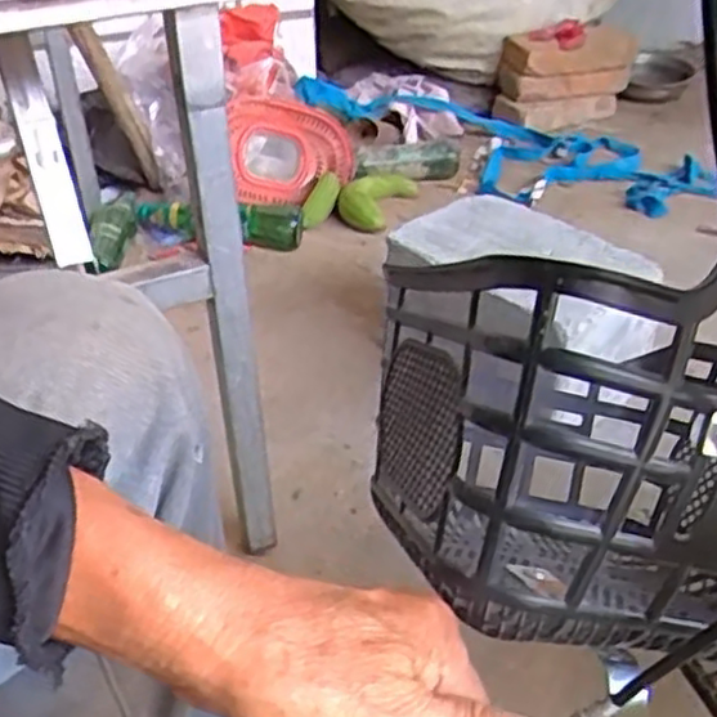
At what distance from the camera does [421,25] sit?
1.70 metres

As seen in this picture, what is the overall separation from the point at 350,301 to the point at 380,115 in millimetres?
565

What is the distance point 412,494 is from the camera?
348mm

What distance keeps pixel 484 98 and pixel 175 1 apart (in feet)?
4.34

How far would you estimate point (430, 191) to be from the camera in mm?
1564

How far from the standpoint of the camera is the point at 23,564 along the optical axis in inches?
9.66

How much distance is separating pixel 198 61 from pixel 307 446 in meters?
0.51

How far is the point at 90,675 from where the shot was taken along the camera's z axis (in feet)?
1.30

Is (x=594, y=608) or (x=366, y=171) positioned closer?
(x=594, y=608)

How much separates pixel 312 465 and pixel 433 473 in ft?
2.21

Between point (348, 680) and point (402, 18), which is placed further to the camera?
point (402, 18)

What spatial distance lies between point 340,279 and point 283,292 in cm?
8.7

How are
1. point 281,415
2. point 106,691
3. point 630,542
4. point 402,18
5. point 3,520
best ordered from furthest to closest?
point 402,18, point 281,415, point 106,691, point 630,542, point 3,520

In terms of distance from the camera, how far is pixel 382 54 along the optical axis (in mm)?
1920

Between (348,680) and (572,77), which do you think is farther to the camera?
(572,77)

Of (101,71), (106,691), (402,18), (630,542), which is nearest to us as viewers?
(630,542)

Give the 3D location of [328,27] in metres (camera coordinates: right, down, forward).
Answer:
(-0.064, -0.702, 1.864)

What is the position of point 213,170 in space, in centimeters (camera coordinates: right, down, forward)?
(-10.8, -13.9, 64.3)

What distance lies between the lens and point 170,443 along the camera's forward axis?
353 mm

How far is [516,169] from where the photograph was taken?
161.0 centimetres

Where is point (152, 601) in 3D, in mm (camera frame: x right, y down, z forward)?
(-62, 73, 258)

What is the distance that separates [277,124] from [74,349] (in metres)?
1.19

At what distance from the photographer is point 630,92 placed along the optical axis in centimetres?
176.7
